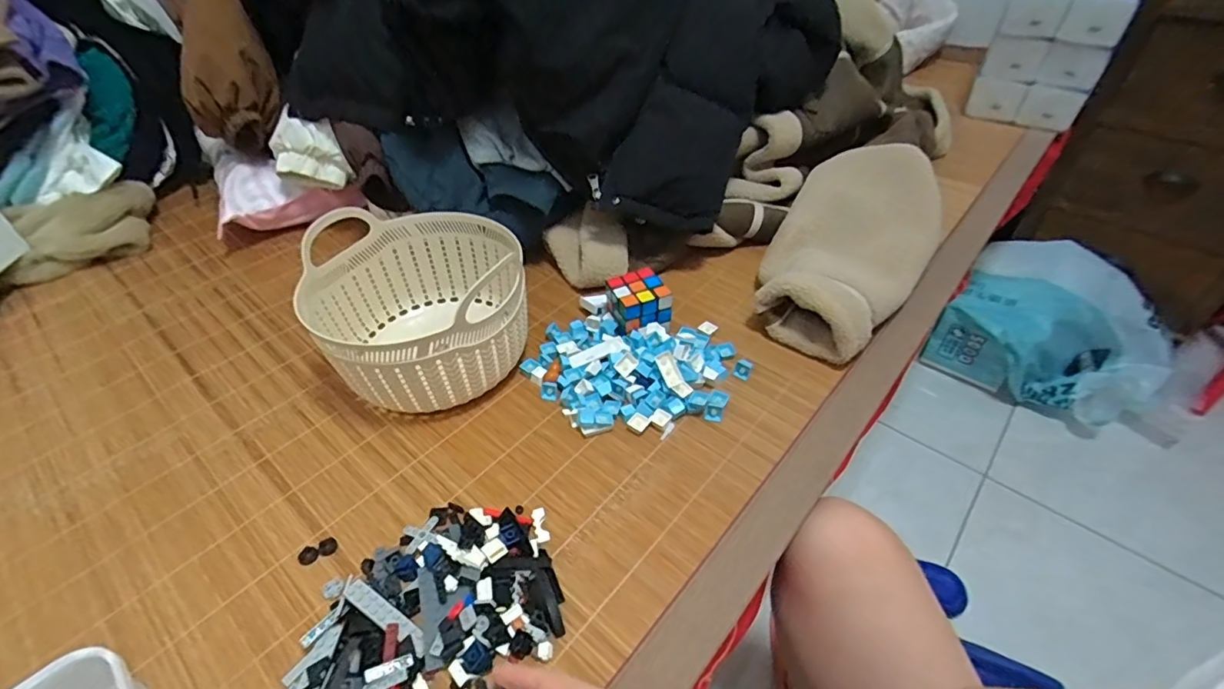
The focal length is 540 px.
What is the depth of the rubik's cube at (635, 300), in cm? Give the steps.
Opposite edges: (608, 308), (671, 293)
Actual size ≈ 7.7 cm
Size in pixels = √((671 - 608)² + (308 - 293)²) = 65 px
Distance = focal length × actual size / size in pixels = 540 × 7.7 / 65 = 64.0 cm
